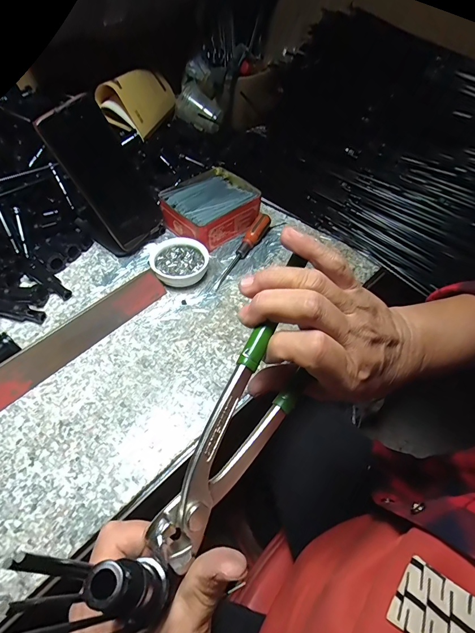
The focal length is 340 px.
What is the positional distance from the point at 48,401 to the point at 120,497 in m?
0.122

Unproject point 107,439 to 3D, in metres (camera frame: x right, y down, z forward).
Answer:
(-0.121, 0.114, 0.319)

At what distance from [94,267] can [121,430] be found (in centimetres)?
23.4

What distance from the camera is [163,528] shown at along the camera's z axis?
165mm

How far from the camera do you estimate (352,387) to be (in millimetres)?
200

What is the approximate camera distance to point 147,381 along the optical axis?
35.7 centimetres

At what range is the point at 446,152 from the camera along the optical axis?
50.1 centimetres

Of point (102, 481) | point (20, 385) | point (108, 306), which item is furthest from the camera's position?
point (108, 306)

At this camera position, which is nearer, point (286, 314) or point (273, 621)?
point (286, 314)

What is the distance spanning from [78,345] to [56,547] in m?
0.186

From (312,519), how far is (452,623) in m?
0.282

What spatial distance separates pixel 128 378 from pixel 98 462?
84 millimetres

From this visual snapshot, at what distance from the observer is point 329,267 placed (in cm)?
20.7

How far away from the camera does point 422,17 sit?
0.346m

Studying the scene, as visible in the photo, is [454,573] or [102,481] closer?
[454,573]

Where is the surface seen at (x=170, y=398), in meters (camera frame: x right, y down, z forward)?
(-0.067, 0.082, 0.345)

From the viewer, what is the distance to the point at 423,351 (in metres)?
0.243

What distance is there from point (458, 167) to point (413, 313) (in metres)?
0.366

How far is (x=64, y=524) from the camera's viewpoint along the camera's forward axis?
277mm

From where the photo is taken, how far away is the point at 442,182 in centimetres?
49.8

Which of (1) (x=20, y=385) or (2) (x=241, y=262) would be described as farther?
(2) (x=241, y=262)

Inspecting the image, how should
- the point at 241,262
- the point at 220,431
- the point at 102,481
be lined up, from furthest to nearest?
the point at 241,262 > the point at 102,481 > the point at 220,431

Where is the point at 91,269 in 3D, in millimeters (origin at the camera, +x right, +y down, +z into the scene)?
(-193, -62, 454)
